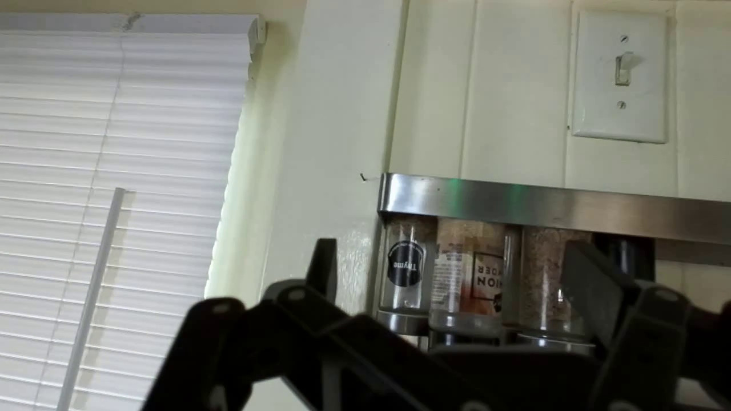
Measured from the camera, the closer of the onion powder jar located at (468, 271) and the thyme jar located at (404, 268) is the onion powder jar.
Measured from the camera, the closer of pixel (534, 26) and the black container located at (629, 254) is the black container located at (629, 254).
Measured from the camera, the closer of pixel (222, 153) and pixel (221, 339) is pixel (221, 339).
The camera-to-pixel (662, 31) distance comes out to 14 inches.
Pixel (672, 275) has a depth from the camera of 12 inches.
